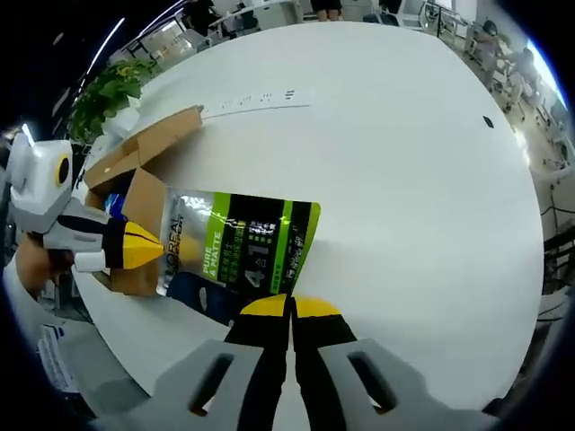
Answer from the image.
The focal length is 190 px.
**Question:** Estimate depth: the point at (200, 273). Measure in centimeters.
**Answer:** about 15.1 cm

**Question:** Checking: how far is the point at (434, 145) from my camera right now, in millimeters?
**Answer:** about 183 mm

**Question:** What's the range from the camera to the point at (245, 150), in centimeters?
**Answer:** about 25.0 cm

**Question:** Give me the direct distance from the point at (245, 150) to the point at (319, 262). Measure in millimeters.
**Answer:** about 178 mm

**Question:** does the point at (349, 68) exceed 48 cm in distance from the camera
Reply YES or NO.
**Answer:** NO

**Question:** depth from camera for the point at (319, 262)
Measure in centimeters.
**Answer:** about 17.5 cm

